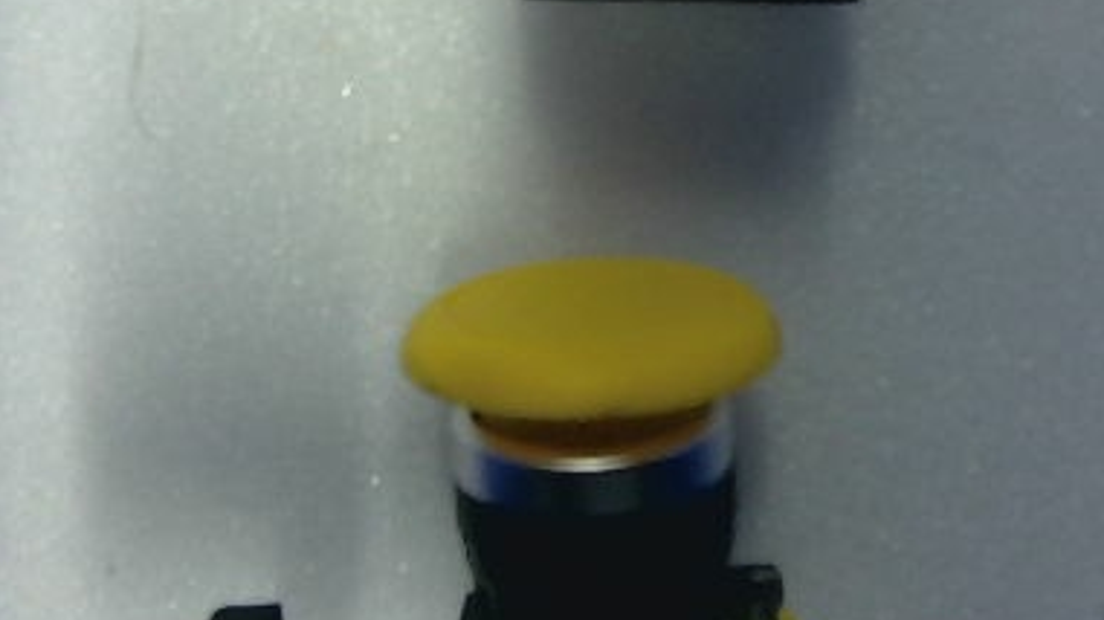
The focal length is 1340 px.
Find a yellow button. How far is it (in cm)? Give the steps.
Location: (592, 334)
Endpoints: (407, 338), (778, 338)
Span in the image = 778 − 407 = 371 px
Actual span ≈ 4.2 cm
Distance = focal length × actual span ÷ span in the image = 1340 × 4.2 ÷ 371 = 15.2 cm
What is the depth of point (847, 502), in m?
0.16
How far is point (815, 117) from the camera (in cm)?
15.8
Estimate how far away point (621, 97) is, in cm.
15.7
